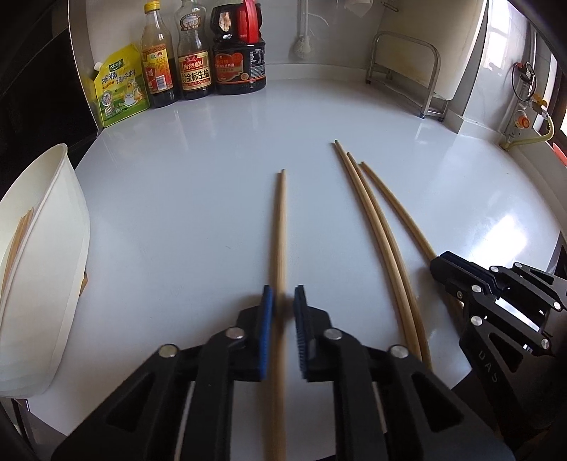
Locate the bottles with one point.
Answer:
(193, 53)

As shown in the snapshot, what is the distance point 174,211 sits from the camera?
0.17 meters

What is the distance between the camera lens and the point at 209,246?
0.15 m

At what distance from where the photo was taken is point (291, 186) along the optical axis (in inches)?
7.35

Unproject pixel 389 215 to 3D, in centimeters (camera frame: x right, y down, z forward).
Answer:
(9.2, -1.9, 17.0)

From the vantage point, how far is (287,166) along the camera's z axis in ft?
0.67

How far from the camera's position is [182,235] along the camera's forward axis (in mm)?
156

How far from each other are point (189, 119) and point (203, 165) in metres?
0.15

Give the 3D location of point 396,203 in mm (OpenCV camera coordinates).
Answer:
(102, -31, 175)

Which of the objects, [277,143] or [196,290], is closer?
[196,290]

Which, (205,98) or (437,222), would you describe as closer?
(437,222)

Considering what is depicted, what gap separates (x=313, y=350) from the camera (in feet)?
0.24

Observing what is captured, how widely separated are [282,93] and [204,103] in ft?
0.48

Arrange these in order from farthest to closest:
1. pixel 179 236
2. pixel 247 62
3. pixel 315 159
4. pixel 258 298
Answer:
pixel 247 62
pixel 315 159
pixel 179 236
pixel 258 298

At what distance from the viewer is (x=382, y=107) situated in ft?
1.07

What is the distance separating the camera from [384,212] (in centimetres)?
17.2

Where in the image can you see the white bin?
[67, 227]

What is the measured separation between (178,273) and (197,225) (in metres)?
0.04

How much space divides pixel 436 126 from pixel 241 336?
0.48 metres
